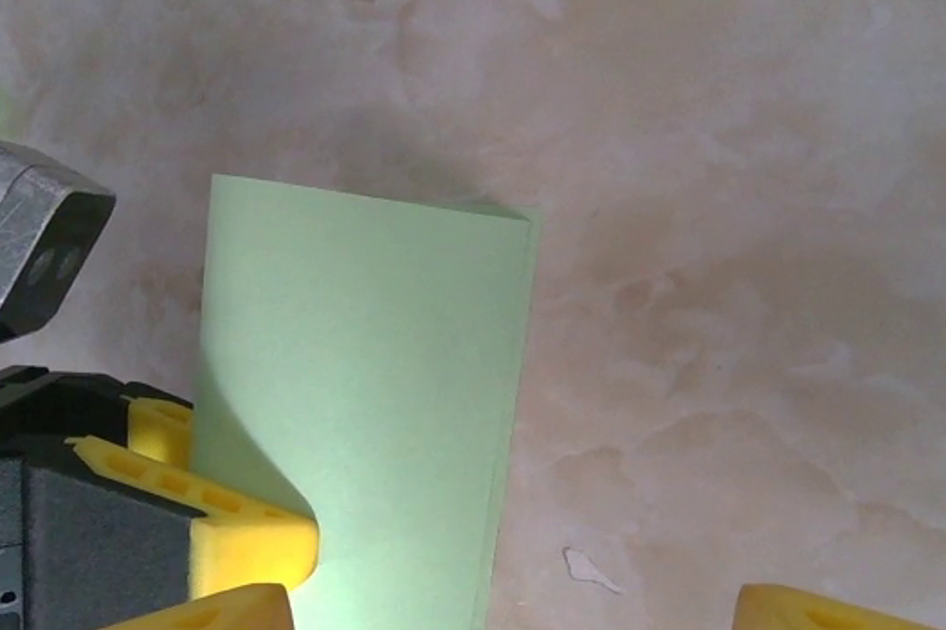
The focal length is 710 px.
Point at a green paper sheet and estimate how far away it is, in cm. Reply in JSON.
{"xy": [363, 319], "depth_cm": 18.3}
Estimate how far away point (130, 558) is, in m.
0.157
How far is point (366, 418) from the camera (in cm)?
18.6
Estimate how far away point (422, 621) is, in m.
0.189
